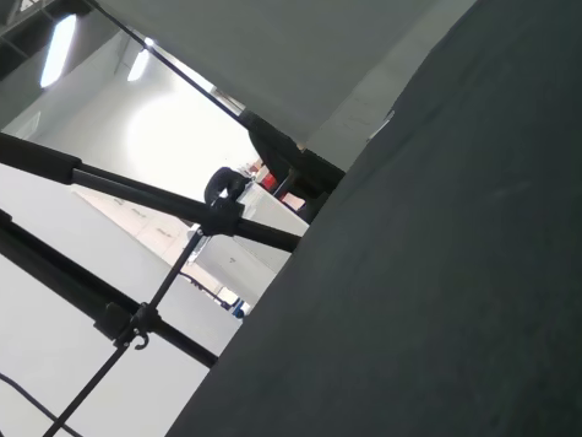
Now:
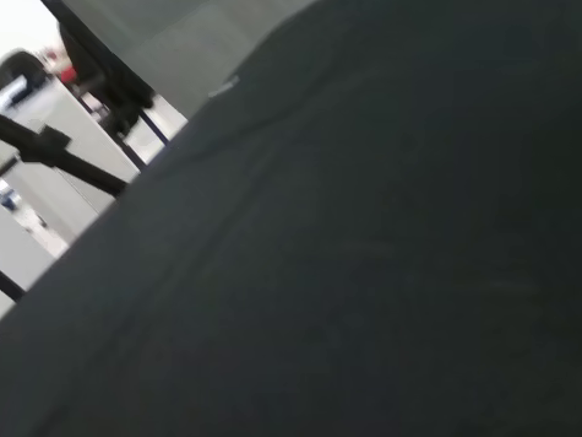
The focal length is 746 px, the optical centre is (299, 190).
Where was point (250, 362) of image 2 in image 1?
[397, 343]
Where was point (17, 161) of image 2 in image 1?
[201, 236]
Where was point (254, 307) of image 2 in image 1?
[401, 292]
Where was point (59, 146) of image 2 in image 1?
[233, 213]
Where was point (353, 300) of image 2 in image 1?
[495, 246]
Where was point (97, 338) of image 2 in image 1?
[269, 371]
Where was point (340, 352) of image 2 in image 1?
[483, 301]
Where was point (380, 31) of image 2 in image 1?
[519, 9]
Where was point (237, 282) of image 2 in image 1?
[386, 277]
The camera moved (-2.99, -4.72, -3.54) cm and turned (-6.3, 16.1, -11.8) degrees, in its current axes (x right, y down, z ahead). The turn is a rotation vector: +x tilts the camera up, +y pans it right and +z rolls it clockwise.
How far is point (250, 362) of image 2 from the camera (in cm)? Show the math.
Match in image 1: (397, 343)
Lens distortion: small
With the camera's turn undone = (397, 343) rotated by (6.3, -16.1, 11.8) degrees = (163, 255)
Parallax in y = 255 - 362 = -107 px
Pixels from centre = 255 - 190 = 65 px
Depth = (focal length * move down - pixels from centre * move ahead) / parallax = (746 * (-4.72) - 65 * (-3.54)) / (-107) = (-3521.12 - (-230.1)) / (-107) = -3291.02 / (-107) = 30.8 cm
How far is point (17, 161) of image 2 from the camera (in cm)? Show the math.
Match in image 1: (201, 236)
Lens distortion: small
With the camera's turn undone = (201, 236) rotated by (6.3, -16.1, 11.8) degrees = (-25, 109)
Parallax in y = 109 - 161 = -52 px
Pixels from centre = 109 - 190 = -81 px
Depth = (focal length * move down - pixels from centre * move ahead) / parallax = (746 * (-4.72) - (-81) * (-3.54)) / (-52) = (-3521.12 - 286.74) / (-52) = -3807.86 / (-52) = 73.2 cm
